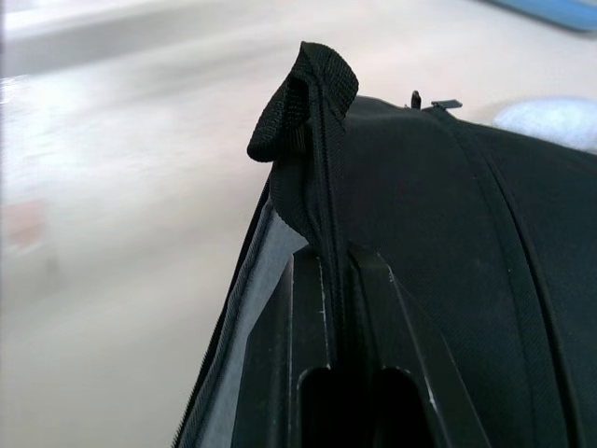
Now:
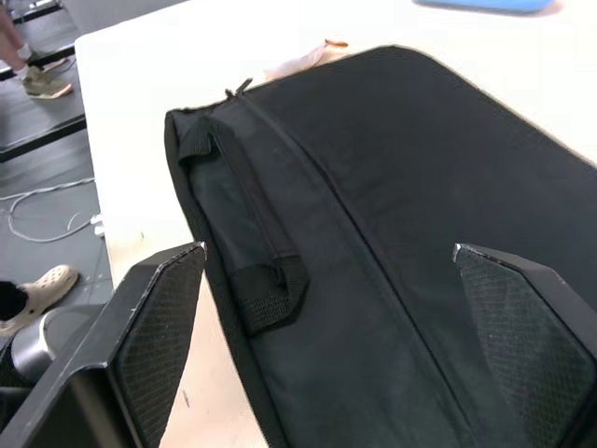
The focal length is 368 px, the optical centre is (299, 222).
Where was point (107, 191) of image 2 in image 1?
out of view
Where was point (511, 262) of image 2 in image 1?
on the gripper
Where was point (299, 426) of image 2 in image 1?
out of view
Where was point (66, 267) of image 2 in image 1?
out of view
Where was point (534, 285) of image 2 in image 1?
on the gripper
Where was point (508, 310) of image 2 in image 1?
on the gripper
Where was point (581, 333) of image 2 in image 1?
on the gripper
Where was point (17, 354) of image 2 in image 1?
out of view
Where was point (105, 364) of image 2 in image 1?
on the gripper
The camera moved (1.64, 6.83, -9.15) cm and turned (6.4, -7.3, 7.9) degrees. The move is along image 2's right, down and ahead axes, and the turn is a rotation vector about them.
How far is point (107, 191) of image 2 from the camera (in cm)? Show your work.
Match in image 1: out of view, so can't triangulate
Depth ~ 35.5 cm
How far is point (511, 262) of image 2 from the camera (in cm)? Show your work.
Match in image 1: it moves with the camera, so can't triangulate
Depth ~ 8.1 cm
